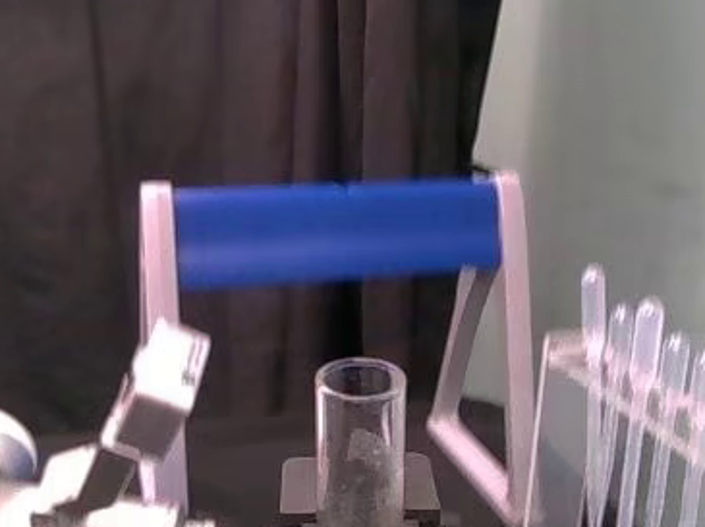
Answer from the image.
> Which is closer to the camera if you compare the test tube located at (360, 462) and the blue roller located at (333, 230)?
The test tube.
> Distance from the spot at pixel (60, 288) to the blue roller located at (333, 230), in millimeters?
Approximately 850 mm.
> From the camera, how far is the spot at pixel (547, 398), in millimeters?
Approximately 536 mm.
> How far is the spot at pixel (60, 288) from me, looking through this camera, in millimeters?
Approximately 1272 mm.
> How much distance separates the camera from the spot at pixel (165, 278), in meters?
Approximately 0.525 m.
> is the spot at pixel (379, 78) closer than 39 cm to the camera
No.
